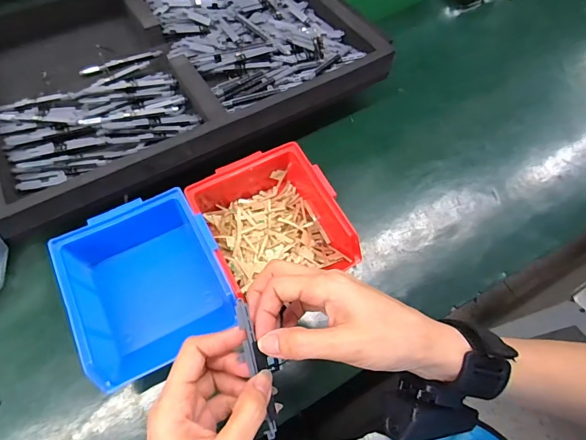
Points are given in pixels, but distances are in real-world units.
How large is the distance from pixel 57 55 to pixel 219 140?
0.245m

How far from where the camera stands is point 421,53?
530mm

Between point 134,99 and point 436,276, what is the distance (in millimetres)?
365

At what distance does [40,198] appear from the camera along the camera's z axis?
0.310 m

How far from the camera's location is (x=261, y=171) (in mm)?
412

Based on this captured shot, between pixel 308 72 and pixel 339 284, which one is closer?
pixel 339 284

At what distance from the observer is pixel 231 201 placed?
395 mm

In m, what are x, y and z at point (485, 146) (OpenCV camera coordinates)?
(0.237, -0.090, 0.473)

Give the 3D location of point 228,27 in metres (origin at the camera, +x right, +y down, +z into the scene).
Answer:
(-0.077, -0.228, 0.439)

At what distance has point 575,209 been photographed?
1.435 ft

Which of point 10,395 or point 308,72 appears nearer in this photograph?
point 10,395

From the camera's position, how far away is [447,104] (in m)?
0.503

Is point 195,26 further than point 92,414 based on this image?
Yes

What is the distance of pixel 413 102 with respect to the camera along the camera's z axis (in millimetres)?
501

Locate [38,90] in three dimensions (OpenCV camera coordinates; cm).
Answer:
(-27.9, -14.1, 39.5)

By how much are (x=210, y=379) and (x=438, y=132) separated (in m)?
0.395

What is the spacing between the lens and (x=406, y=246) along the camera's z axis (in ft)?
1.338

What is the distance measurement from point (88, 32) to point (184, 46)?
149 mm

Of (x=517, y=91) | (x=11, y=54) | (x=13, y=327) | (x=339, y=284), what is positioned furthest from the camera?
(x=517, y=91)

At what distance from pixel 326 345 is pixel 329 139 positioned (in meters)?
0.282

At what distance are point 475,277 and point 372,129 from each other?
21.1cm

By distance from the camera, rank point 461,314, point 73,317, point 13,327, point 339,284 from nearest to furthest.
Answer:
point 339,284 < point 73,317 < point 13,327 < point 461,314

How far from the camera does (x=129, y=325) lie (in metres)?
0.345
